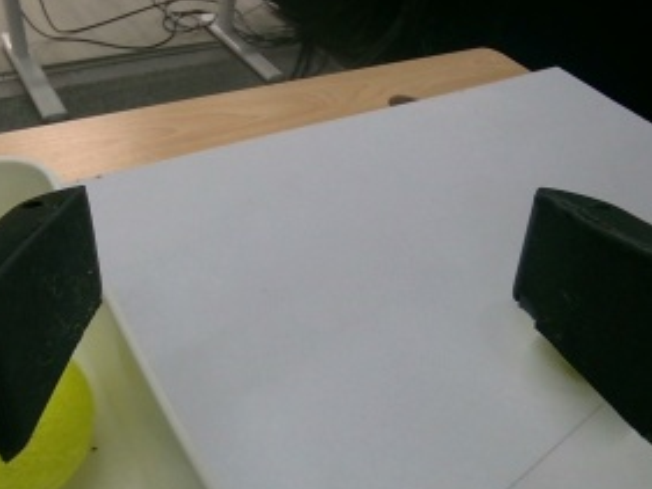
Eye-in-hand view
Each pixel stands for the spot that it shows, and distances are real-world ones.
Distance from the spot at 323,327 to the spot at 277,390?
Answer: 5.2 cm.
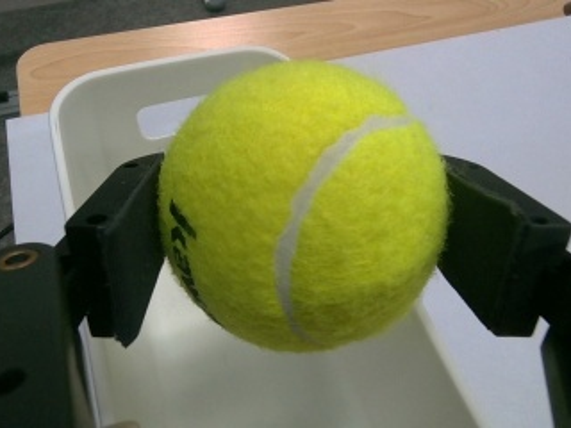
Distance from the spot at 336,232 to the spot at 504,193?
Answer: 4.2 cm.
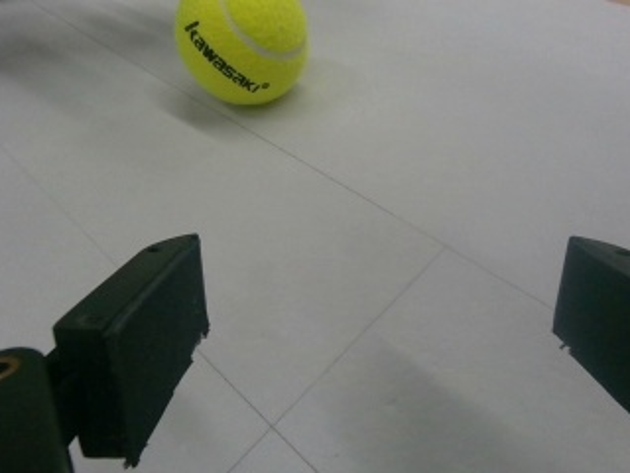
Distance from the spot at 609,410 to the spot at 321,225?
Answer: 11.8 cm.
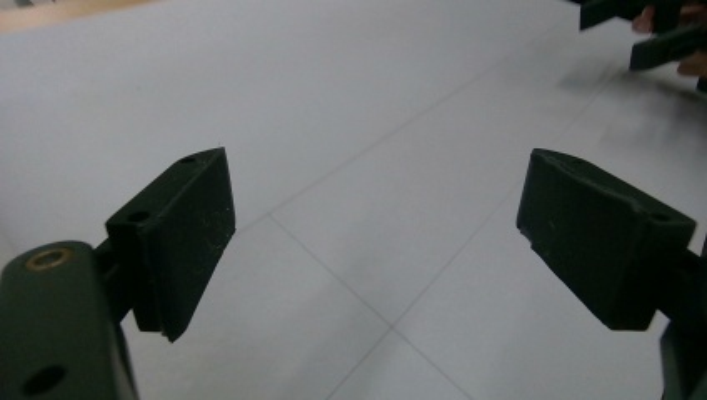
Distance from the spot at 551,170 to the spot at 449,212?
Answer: 14.0 cm.
